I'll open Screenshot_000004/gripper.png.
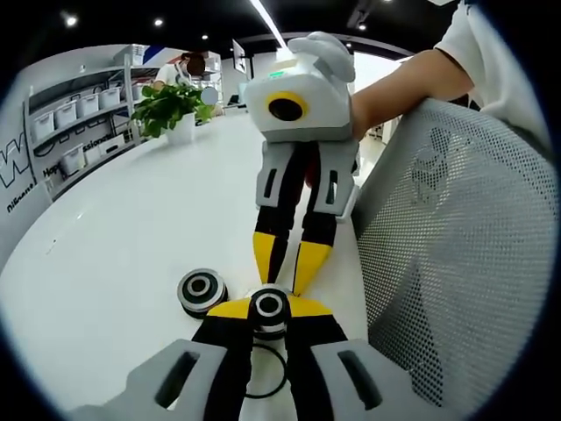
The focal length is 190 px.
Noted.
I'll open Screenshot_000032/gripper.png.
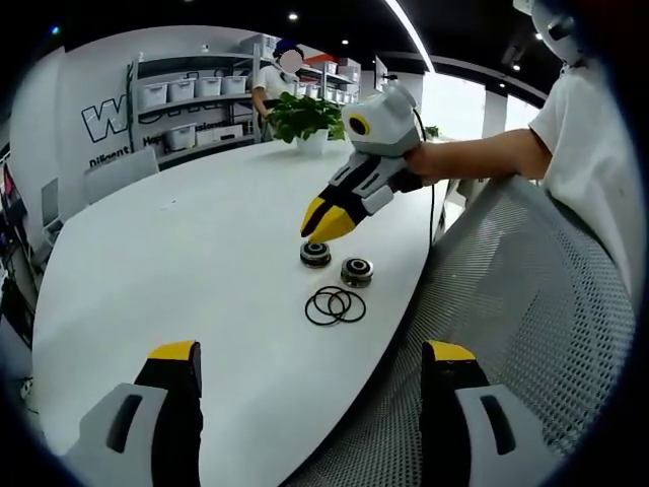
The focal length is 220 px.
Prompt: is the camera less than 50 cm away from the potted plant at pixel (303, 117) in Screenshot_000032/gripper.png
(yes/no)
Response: No

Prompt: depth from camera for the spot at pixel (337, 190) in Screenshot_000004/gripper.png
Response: Approximately 13.0 cm

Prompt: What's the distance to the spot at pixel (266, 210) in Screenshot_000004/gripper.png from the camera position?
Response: Approximately 15.4 cm

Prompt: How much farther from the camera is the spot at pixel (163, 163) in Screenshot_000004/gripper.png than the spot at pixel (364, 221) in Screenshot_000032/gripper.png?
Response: 7.4 cm

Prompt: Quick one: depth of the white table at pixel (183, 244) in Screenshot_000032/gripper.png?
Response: Approximately 33.2 cm

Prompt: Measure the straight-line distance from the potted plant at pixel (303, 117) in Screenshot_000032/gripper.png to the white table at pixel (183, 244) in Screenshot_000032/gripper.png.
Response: Approximately 72.2 cm

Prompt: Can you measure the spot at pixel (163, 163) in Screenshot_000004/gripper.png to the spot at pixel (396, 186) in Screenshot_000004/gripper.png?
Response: Approximately 58.4 cm

